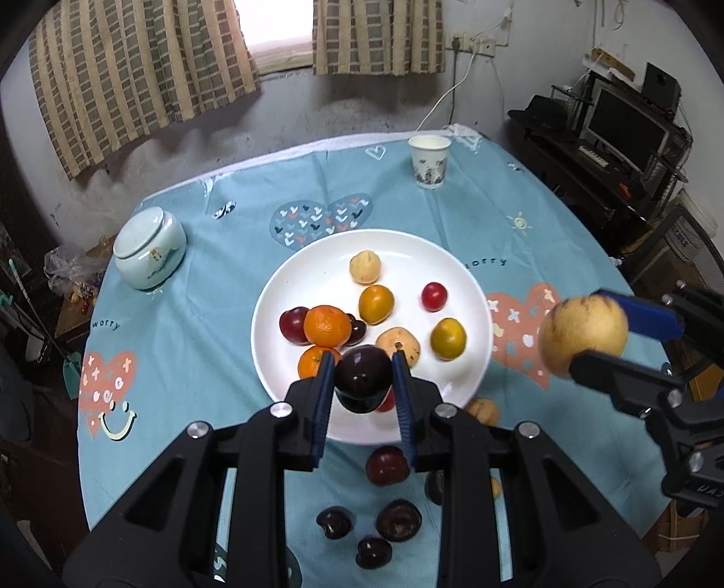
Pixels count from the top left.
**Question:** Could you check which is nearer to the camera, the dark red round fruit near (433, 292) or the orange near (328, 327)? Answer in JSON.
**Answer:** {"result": "orange"}

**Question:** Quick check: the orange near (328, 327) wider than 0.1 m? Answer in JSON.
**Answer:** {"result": false}

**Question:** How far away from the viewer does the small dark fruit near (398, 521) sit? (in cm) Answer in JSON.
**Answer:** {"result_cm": 17.5}

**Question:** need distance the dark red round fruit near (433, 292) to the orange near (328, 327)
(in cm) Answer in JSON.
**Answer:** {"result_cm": 12.3}

